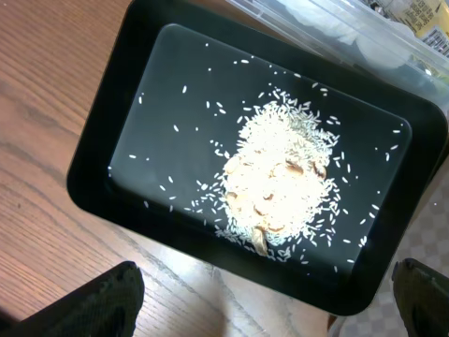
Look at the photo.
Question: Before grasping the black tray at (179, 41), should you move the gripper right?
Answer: no

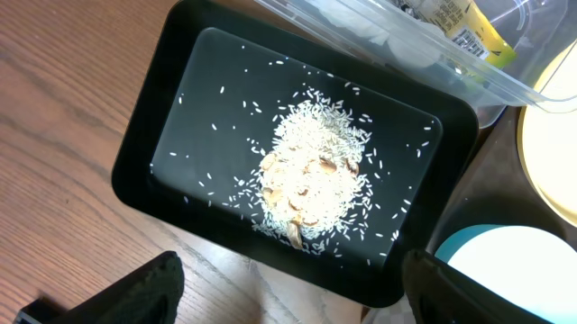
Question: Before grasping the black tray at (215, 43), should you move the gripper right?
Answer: no

